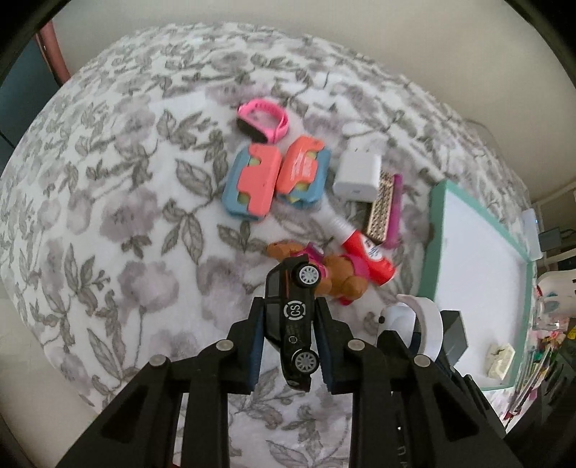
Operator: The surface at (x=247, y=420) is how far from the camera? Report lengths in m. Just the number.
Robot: 0.149
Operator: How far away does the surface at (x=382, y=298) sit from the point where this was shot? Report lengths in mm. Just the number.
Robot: 192
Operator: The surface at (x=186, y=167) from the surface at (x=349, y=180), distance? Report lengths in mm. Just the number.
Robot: 158
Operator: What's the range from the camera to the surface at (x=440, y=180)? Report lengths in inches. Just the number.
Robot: 9.0
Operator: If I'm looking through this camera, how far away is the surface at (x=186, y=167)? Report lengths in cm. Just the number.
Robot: 19.6
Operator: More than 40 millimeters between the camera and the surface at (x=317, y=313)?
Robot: yes
